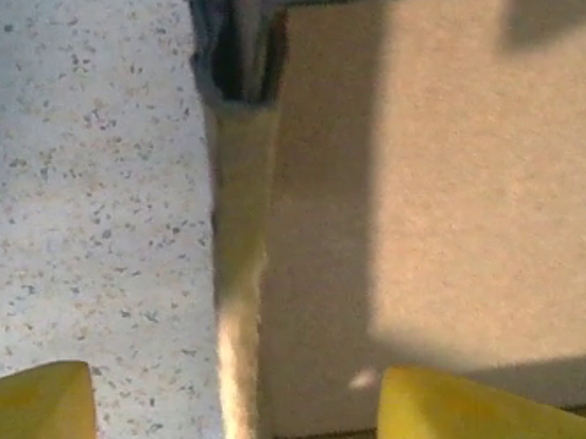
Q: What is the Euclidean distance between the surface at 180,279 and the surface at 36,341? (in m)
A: 0.06
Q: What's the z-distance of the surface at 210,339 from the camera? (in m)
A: 0.31
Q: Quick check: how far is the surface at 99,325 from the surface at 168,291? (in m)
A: 0.03
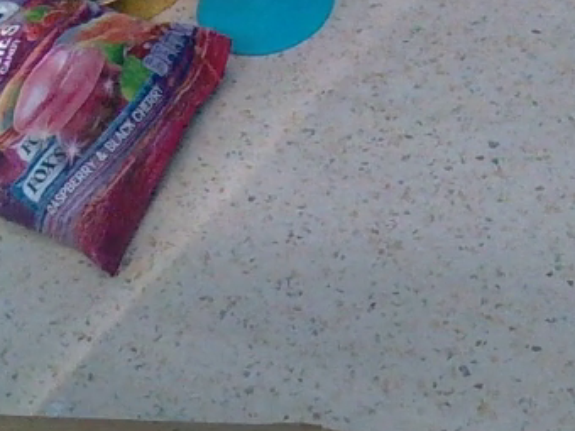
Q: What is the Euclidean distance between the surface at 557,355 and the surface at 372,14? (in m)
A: 0.20
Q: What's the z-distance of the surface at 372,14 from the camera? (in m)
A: 0.35
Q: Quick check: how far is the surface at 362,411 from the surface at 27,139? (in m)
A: 0.19
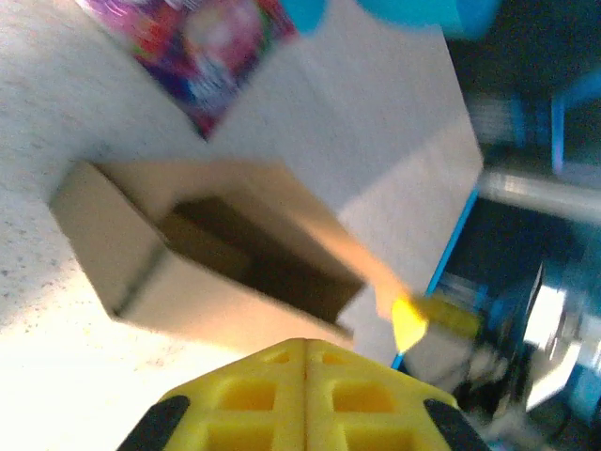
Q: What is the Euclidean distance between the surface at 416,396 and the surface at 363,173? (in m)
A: 0.45
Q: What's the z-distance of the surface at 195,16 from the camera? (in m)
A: 0.24
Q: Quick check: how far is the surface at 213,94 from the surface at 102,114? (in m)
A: 0.08
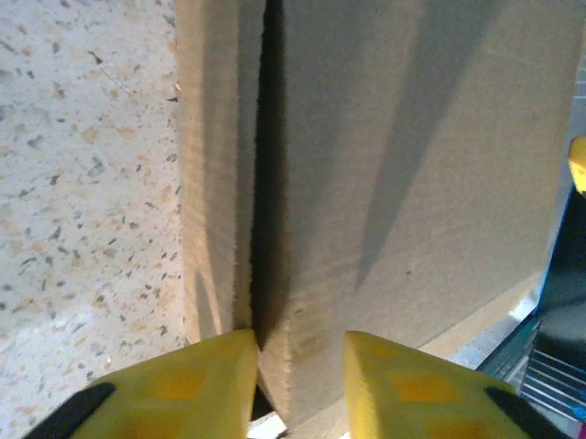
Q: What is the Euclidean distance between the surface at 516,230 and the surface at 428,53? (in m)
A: 0.12
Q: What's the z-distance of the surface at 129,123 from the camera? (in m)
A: 0.10
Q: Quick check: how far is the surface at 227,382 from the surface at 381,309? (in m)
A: 0.07
